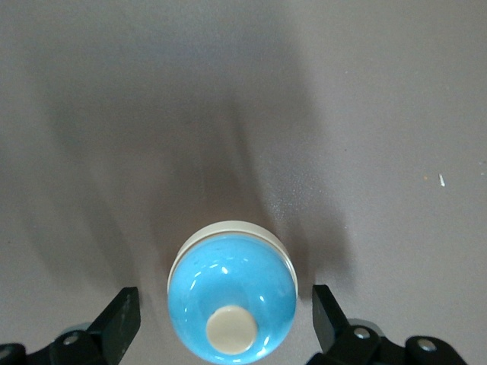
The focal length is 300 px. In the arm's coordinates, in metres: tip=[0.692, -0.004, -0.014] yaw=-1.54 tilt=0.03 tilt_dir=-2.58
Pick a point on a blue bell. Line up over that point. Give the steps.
Blue bell: pixel (233, 296)
Where the gripper would land: (226, 290)
Error right in the image ≈ 0.006 m
Error up in the image ≈ 0.025 m (measured parallel to the ground, though from here the point appears below the landing spot)
Image right, in the arm's axes = (cos(yaw), sin(yaw)) = (cos(-1.54), sin(-1.54)) = (0.031, -1.000)
Image up, in the arm's axes = (-sin(yaw), cos(yaw)) = (1.000, 0.031)
Move = error right * image right + error up * image up = 0.006 * (0.031, -1.000) + 0.025 * (1.000, 0.031) = (0.025, -0.005) m
Target = tip + move = (0.692, -0.004) + (0.025, -0.005) = (0.717, -0.009) m
Length of the move = sqrt(0.025^2 + (-0.005)^2) = 0.025 m
Already lined up (within 0.02 m)? 0.025 >= 0.02, so no
